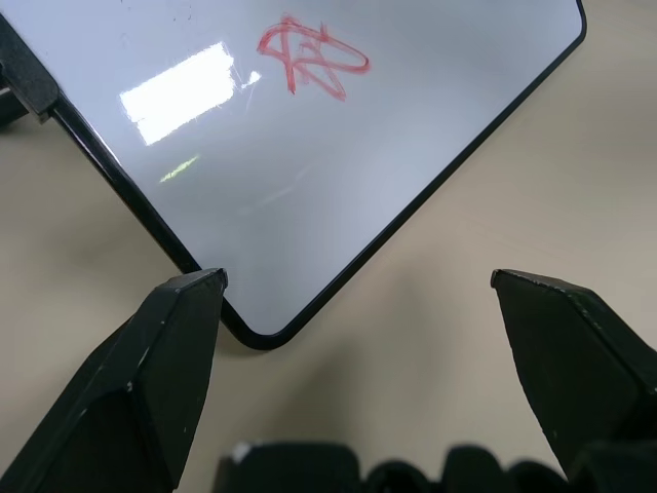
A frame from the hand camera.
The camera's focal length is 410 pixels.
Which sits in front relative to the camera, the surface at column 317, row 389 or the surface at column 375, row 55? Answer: the surface at column 317, row 389
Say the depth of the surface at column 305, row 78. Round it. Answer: about 14 cm
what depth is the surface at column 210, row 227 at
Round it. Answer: about 12 cm
